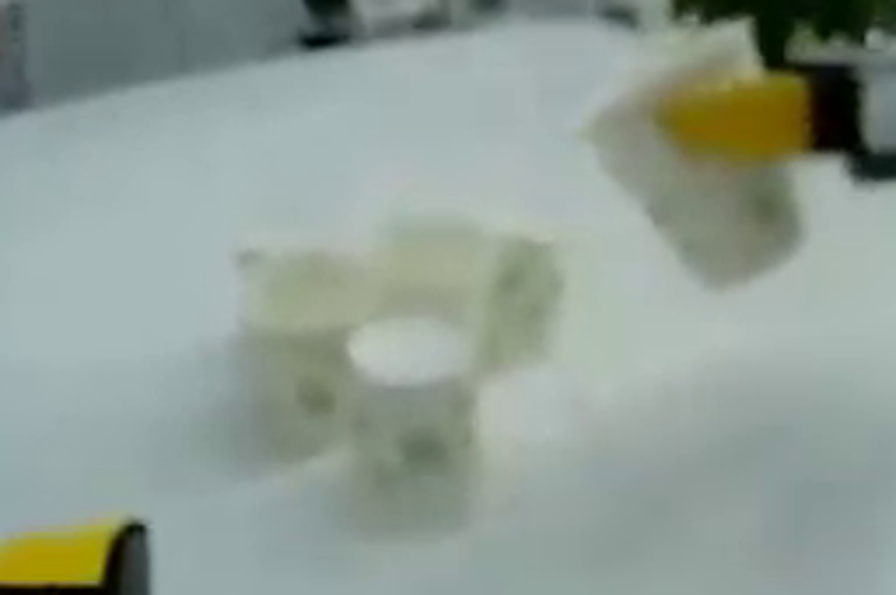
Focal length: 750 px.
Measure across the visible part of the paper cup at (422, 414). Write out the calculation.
True size ≈ 5.4 cm
Opposite edges: (348, 414), (474, 414)
Apparent size = 474 - 348 = 126 px
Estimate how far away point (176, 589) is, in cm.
26.4
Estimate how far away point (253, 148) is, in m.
0.744
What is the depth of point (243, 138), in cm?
76.8
